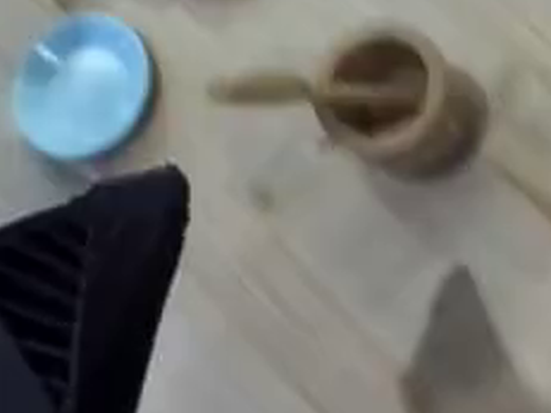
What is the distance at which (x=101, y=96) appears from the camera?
1.538ft

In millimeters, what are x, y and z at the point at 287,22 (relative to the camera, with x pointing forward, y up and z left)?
(441, 94, -6)

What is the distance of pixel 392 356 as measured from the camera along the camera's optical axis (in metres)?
0.399

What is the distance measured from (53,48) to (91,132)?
55 mm

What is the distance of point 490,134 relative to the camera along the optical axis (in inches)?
15.56

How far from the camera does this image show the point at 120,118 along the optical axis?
45.7 cm

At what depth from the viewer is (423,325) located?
39.5 centimetres

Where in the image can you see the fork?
(265,89)

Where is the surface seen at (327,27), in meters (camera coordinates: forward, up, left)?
(0.433, 0.090, -0.026)

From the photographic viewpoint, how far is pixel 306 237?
421 millimetres

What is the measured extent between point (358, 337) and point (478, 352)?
0.055m

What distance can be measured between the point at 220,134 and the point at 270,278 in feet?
0.255

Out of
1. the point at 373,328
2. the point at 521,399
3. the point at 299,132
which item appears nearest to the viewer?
the point at 521,399

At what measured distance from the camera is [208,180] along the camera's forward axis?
17.51 inches

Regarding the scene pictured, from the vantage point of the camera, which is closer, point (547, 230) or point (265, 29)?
point (547, 230)

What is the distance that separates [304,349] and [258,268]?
0.045 m

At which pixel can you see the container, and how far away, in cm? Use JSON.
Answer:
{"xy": [397, 99], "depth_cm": 38.5}

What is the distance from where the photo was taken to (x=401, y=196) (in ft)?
1.334

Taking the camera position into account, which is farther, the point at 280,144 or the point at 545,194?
the point at 280,144
